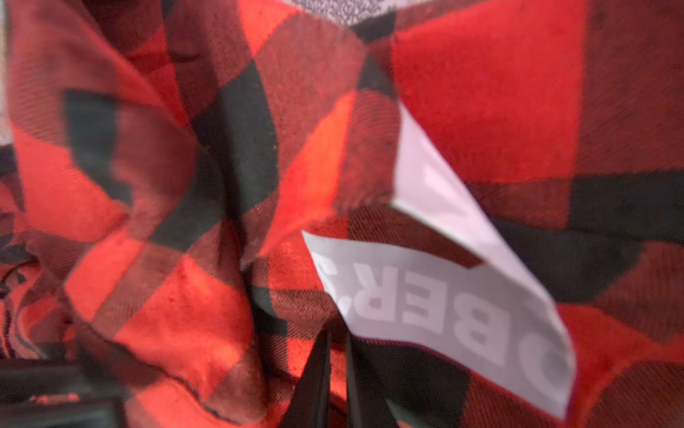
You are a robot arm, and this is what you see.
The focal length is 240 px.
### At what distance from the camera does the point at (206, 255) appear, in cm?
Somewhere near 8.5 centimeters.

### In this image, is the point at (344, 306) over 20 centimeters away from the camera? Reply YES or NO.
NO

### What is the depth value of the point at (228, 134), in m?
Somewhere near 0.082 meters.

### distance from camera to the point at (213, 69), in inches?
The camera is 3.2 inches from the point at (213, 69).

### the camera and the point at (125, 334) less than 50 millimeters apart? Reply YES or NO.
NO

